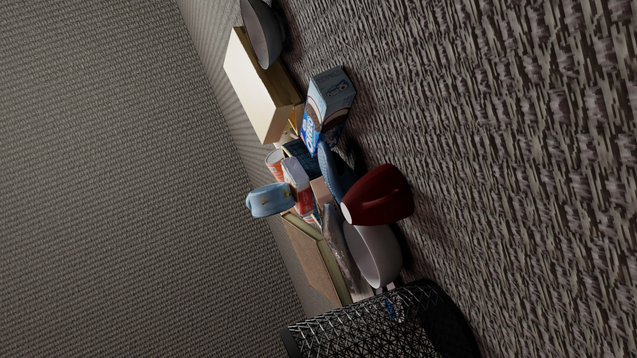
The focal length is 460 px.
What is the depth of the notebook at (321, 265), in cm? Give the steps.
Endpoints: (295, 214), (337, 308)
True span: about 22.4 cm
Apparent span = sqrt((337 - 295)^2 + (308 - 214)^2) = 103 px
Distance = focal length * true span / apparent span = 460 * 22.4 / 103 = 100.0 cm
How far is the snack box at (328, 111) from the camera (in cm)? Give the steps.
Endpoints: (336, 66), (315, 155)
True span: about 15.8 cm
Apparent span = sqrt((336 - 315)^2 + (155 - 66)^2) = 91 px
Distance = focal length * true span / apparent span = 460 * 15.8 / 91 = 79.9 cm
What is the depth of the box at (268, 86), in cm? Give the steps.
Endpoints: (232, 27), (284, 131)
True span: about 26.3 cm
Apparent span = sqrt((284 - 232)^2 + (131 - 27)^2) = 116 px
Distance = focal length * true span / apparent span = 460 * 26.3 / 116 = 104.3 cm
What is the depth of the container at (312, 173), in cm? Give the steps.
Endpoints: (289, 141), (322, 222)
True span: about 19.5 cm
Apparent span = sqrt((322 - 289)^2 + (222 - 141)^2) = 87 px
Distance = focal length * true span / apparent span = 460 * 19.5 / 87 = 103.1 cm
